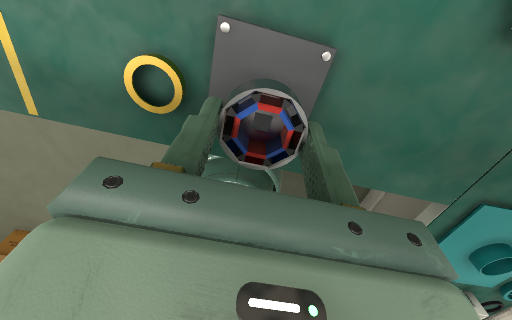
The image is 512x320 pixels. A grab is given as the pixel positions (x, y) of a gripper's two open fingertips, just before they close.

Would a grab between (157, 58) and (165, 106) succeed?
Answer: No

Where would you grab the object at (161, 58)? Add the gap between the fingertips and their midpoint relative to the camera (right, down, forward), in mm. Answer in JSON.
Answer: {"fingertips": [[128, 47], [182, 115]], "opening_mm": 80, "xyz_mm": [-104, -80, 226]}

